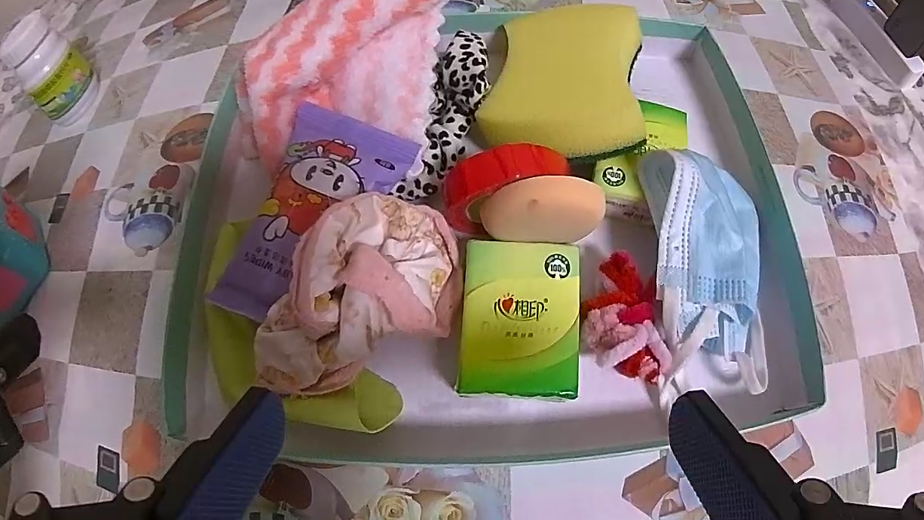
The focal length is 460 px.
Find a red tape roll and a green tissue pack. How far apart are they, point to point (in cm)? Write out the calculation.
Red tape roll: at (483, 175), depth ≈ 17.6 cm
Green tissue pack: at (521, 290), depth ≈ 18.5 cm
Gap in the image plane ≈ 4.7 cm
Depth gap = 18.5 − 17.6 = 0.9 cm
Distance = √(gap in the image plane² + depth gap²) = √(4.7² + 0.9²) = 4.8 cm
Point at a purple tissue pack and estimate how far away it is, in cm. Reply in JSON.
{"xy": [336, 157], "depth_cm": 19.3}
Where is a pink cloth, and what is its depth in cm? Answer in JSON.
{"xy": [353, 52], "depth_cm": 19.6}
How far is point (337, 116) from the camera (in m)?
0.206
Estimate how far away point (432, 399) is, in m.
0.193
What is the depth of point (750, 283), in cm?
17.5
